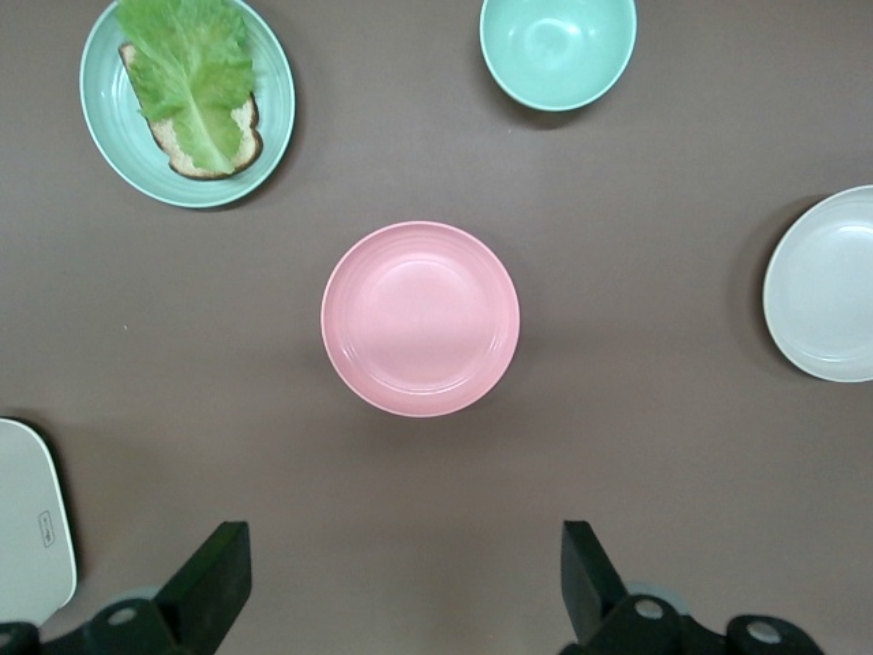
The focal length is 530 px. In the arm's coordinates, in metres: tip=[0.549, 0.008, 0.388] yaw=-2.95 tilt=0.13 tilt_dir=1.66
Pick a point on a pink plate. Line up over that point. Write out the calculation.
Pink plate: at (419, 307)
Spot straight below the gripper: (435, 312)
Offset right in the image ≈ -0.016 m
Offset up in the image ≈ 0.005 m
Image right, in the arm's axes = (cos(yaw), sin(yaw)) = (cos(-2.95), sin(-2.95)) = (-0.982, -0.190)
Image up, in the arm's axes = (-sin(yaw), cos(yaw)) = (0.190, -0.982)
Move = offset right × image right + offset up × image up = -0.016 × (-0.982, -0.190) + 0.005 × (0.190, -0.982) = (0.017, -0.002) m
New position = tip + move = (0.549, 0.008) + (0.017, -0.002) = (0.566, 0.006) m
Distance to move = √(0.017² + (-0.002)²) = 0.017 m
Lined up already (within 0.02 m)? 0.017 < 0.02, so yes
